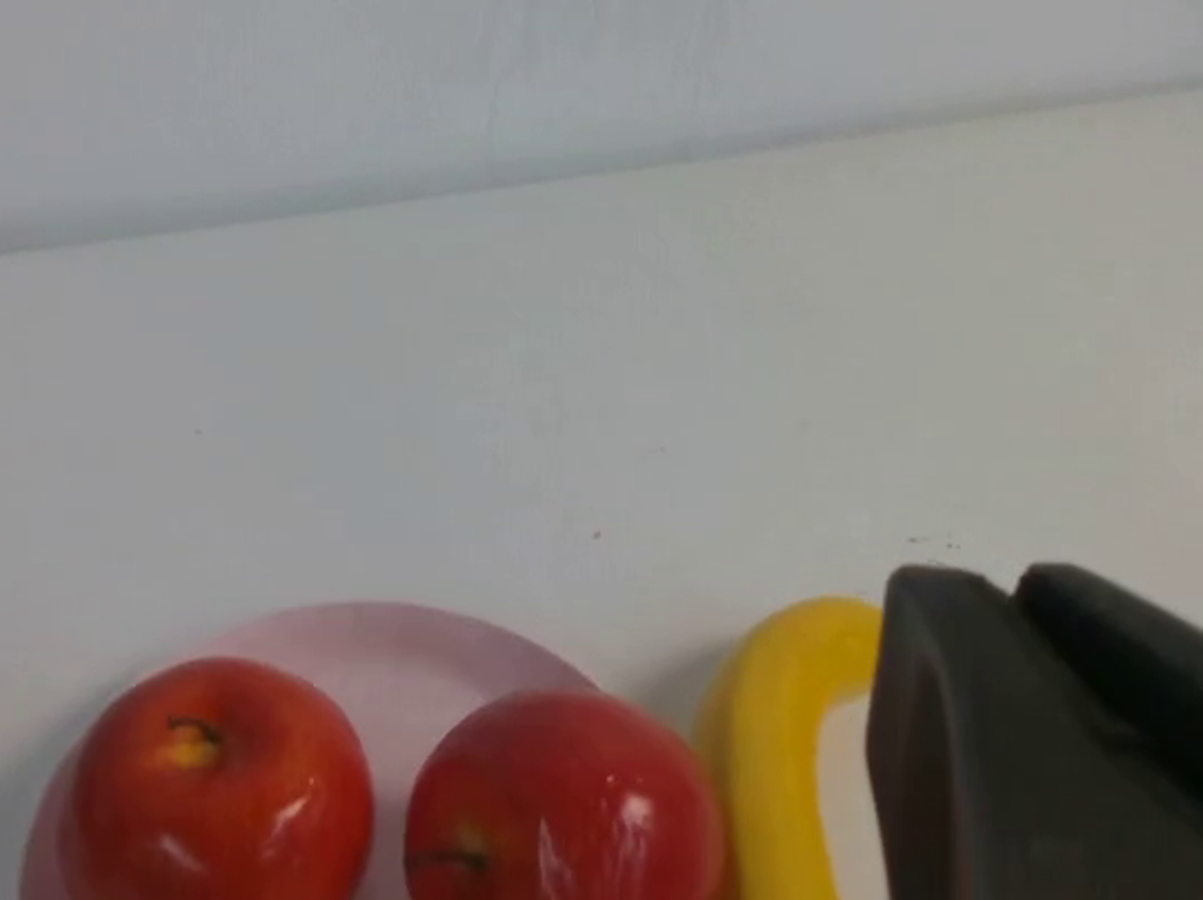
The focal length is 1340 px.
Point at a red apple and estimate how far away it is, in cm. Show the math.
Location: (559, 794)
Edges: (412, 795), (712, 795)
Apparent size = 712 − 412 = 300 px
True size ≈ 7.7 cm
Distance = focal length × true size / apparent size = 1340 × 7.7 / 300 = 34.4 cm
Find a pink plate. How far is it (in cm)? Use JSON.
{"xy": [405, 667], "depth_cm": 44.3}
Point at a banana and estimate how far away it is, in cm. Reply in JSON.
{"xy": [806, 661], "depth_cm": 41.0}
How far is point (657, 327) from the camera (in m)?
0.611
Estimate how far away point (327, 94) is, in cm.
65.3
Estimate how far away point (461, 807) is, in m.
0.332
